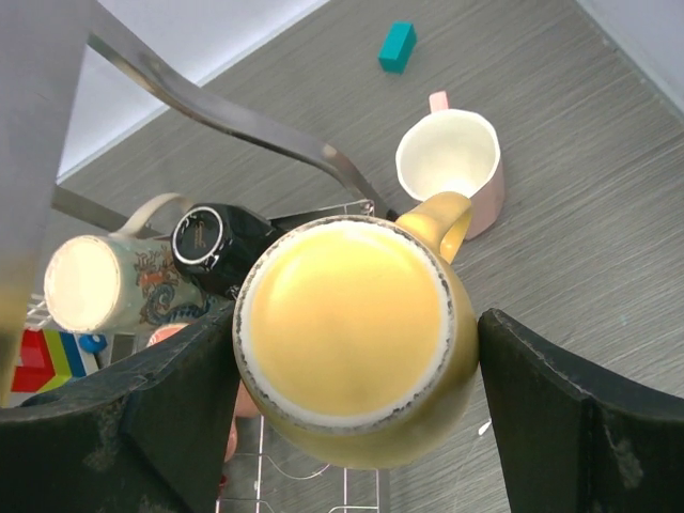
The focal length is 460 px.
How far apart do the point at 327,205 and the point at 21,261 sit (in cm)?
38.8

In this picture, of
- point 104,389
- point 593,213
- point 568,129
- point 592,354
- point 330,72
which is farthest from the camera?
point 330,72

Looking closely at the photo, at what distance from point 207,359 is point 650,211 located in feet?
1.37

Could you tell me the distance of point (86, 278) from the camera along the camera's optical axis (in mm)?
356

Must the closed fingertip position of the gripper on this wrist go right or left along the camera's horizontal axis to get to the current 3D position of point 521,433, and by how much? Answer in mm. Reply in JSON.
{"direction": "right", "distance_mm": 35}

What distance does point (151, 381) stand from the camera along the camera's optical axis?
8.9cm

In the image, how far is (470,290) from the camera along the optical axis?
430 millimetres

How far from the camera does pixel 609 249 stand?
39.4cm

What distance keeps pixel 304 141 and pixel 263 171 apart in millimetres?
237

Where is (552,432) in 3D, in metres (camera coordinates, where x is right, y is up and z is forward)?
(0.041, -0.034, 0.086)

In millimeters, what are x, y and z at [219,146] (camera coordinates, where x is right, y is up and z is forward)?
(-157, 142, 611)

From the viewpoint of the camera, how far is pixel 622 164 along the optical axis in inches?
16.19

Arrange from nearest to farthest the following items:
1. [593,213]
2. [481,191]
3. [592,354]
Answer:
1. [481,191]
2. [592,354]
3. [593,213]

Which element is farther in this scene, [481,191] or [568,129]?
[568,129]

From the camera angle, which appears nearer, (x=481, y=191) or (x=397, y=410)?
(x=397, y=410)

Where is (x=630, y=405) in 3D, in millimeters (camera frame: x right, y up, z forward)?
(45, -23, 68)

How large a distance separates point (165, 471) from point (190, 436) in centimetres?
1.3

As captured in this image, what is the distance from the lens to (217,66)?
666mm

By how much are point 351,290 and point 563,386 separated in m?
0.06

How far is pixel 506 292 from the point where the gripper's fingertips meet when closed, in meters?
0.30

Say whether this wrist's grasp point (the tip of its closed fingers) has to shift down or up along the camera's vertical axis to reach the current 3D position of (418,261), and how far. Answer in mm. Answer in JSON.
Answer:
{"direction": "up", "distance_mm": 19}

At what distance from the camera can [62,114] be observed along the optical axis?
16.8 centimetres

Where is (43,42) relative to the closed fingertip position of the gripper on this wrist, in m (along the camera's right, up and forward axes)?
(-0.110, 0.094, 0.017)

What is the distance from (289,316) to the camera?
11.8 centimetres

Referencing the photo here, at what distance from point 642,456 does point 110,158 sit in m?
0.75

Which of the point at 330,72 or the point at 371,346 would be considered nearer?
the point at 371,346

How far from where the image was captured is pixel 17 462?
0.181ft
